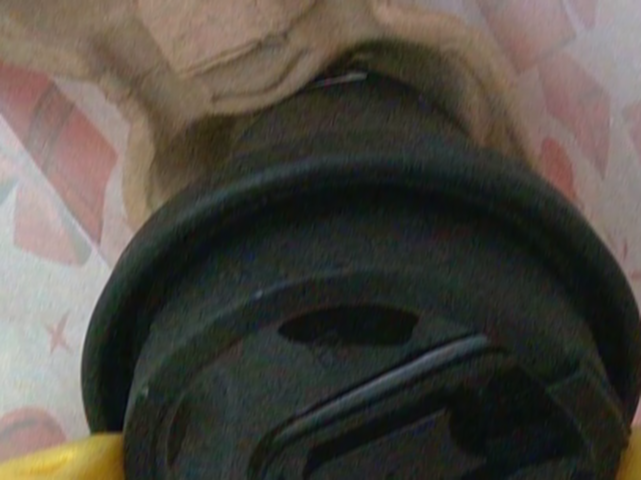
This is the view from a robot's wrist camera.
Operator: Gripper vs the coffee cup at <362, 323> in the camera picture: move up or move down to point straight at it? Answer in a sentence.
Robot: It has to go up to point at the coffee cup at <362, 323>.
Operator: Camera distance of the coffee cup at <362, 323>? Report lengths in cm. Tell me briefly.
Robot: Depth: 7.8 cm.
